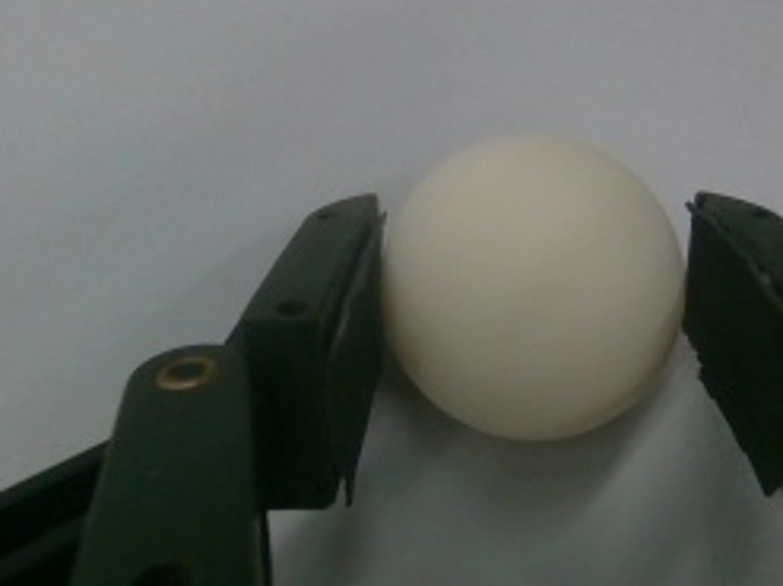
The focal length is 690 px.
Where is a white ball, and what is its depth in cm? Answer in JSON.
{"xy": [530, 286], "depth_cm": 7.4}
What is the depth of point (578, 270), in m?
0.074
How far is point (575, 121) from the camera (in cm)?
13.1
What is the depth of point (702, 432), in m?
0.101
